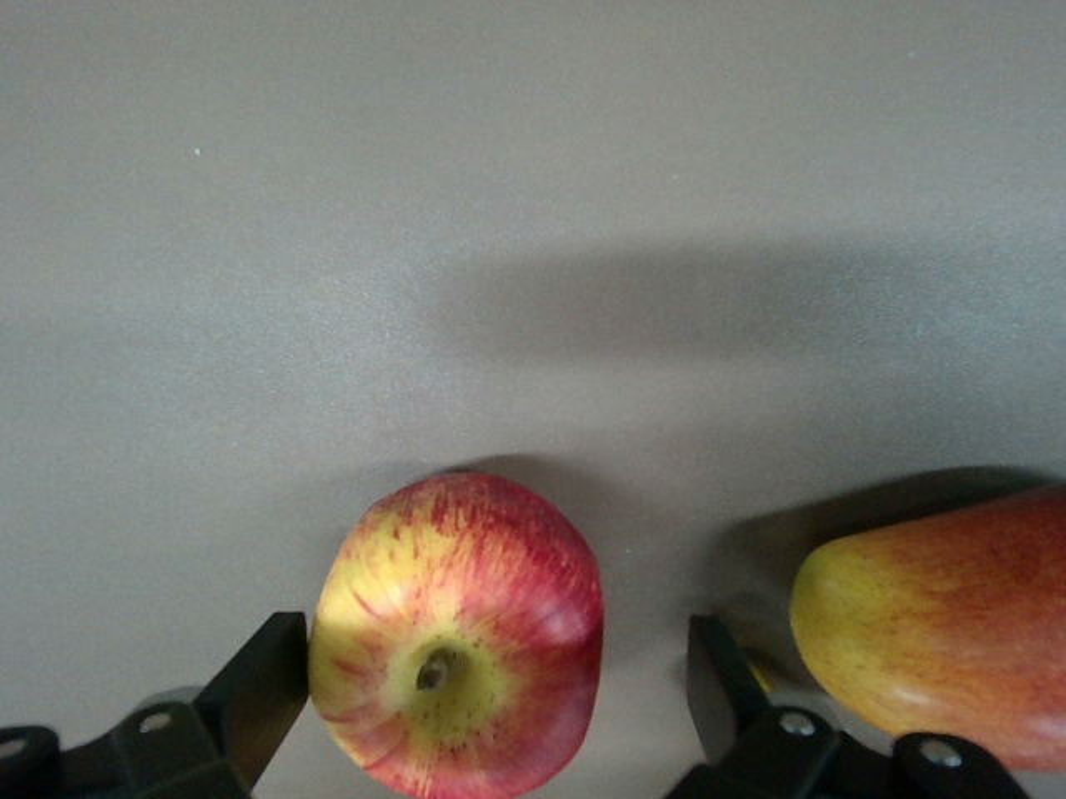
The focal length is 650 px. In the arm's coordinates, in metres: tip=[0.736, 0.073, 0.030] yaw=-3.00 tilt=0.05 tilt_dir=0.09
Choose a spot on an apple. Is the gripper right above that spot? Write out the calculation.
Apple: pixel (460, 631)
Spot straight below the gripper: (497, 650)
Offset right in the picture ≈ -0.005 m
Offset up in the picture ≈ 0.017 m
Picture right, in the arm's axes = (cos(yaw), sin(yaw)) = (cos(-3.00), sin(-3.00)) = (-0.990, -0.141)
Picture up, in the arm's axes = (-sin(yaw), cos(yaw)) = (0.141, -0.990)
Move = offset right * picture right + offset up * picture up = -0.005 * (-0.990, -0.141) + 0.017 * (0.141, -0.990) = (0.007, -0.016) m
New position = tip + move = (0.736, 0.073) + (0.007, -0.016) = (0.743, 0.057) m
Distance to move = sqrt(0.007^2 + (-0.016)^2) = 0.017 m
Lined up (within 0.02 m)? 0.017 < 0.02, so yes
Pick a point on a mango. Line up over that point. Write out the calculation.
Mango: pixel (943, 621)
Spot straight below the gripper: (497, 650)
Offset right in the picture ≈ 0.103 m
Offset up in the picture ≈ 0.013 m
Picture right, in the arm's axes = (cos(yaw), sin(yaw)) = (cos(-3.00), sin(-3.00)) = (-0.990, -0.141)
Picture up, in the arm's axes = (-sin(yaw), cos(yaw)) = (0.141, -0.990)
Move = offset right * picture right + offset up * picture up = 0.103 * (-0.990, -0.141) + 0.013 * (0.141, -0.990) = (-0.100, -0.027) m
New position = tip + move = (0.736, 0.073) + (-0.100, -0.027) = (0.636, 0.046) m
Distance to move = sqrt((-0.100)^2 + (-0.027)^2) = 0.104 m
Lined up before moving (within 0.02 m)? 0.104 >= 0.02, so no
